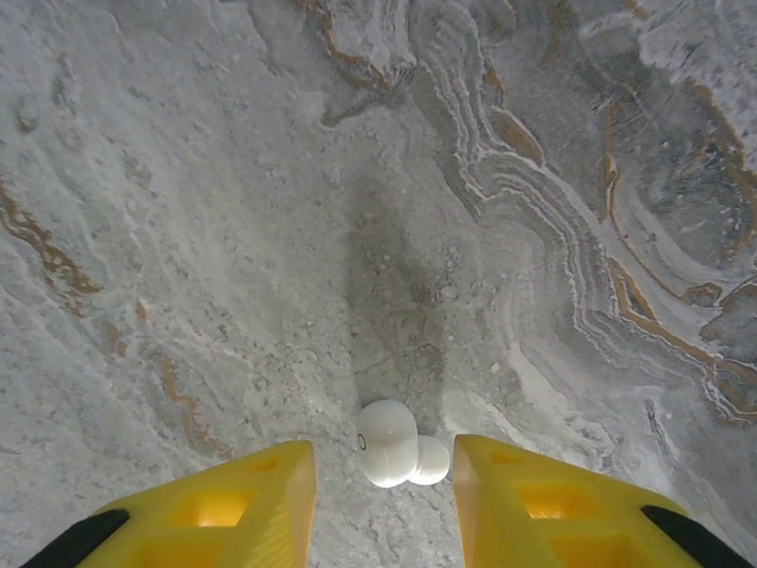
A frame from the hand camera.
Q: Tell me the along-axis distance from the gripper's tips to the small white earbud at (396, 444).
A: It's 13 millimetres.
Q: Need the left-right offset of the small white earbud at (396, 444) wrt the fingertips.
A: About 3 millimetres to the right, I think.
